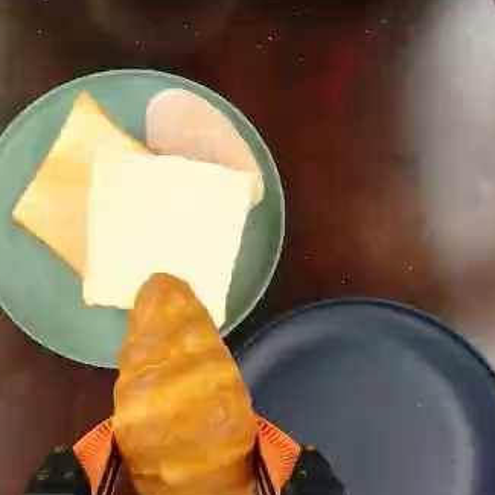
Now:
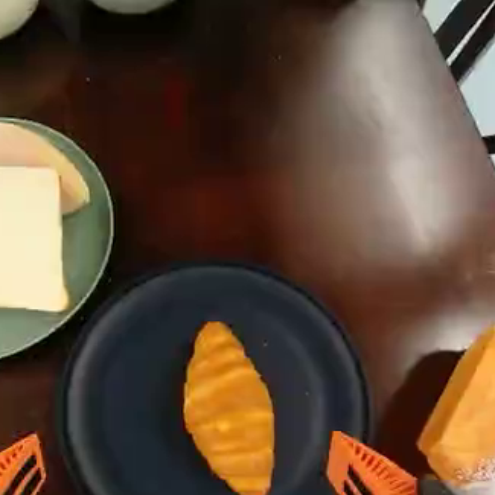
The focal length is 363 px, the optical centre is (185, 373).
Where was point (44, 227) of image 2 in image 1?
[224, 237]
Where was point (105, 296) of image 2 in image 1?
[256, 314]
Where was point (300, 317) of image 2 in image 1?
[468, 384]
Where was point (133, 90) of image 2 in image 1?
[321, 62]
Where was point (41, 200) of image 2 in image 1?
[230, 205]
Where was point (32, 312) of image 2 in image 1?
hidden
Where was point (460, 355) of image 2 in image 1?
out of view
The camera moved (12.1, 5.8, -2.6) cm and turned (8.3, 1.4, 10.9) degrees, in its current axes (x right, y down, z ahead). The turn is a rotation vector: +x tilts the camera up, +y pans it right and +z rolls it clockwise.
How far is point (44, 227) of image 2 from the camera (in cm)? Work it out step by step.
Match in image 1: (224, 237)
Lens distortion: small
Corrected for the turn = (224, 237) rotated by (-8.3, -1.4, -10.9) degrees = (193, 290)
Shift in x = 193 - 44 = 149 px
Pixels from centre = 193 - 185 = 8 px
Depth = (focal length × move right - pixels from centre × move ahead) / shift = (363 × 12.1 - 8 × (-2.6)) / 149 = (4392.3 - (-20.8)) / 149 = 4413.1 / 149 = 29.6 cm
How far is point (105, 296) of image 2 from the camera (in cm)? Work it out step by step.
Match in image 1: (256, 314)
Lens distortion: small
Corrected for the turn = (256, 314) rotated by (-8.3, -1.4, -10.9) degrees = (239, 356)
Shift in x = 239 - 105 = 134 px
Pixels from centre = 239 - 185 = 54 px
Depth = (focal length × move right - pixels from centre × move ahead) / shift = (363 × 12.1 - 54 × (-2.6)) / 134 = (4392.3 - (-140.4)) / 134 = 4532.7 / 134 = 33.8 cm
